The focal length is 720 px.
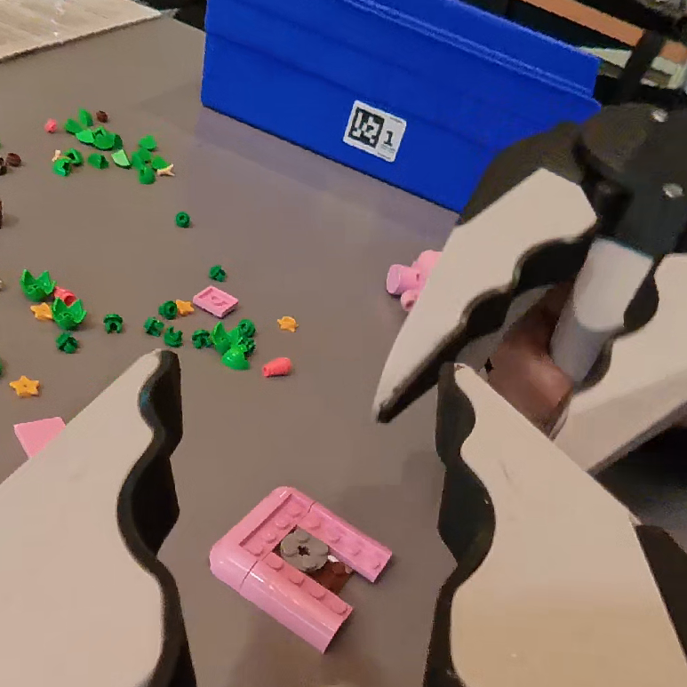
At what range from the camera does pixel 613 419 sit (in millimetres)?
163

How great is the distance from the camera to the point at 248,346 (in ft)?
1.033

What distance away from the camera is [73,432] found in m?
0.106

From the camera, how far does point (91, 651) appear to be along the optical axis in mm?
70

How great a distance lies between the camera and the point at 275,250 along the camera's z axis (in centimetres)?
41.2

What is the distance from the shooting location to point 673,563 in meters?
0.085

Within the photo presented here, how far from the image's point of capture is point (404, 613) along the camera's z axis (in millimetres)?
225

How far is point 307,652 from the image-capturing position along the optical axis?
0.202 m
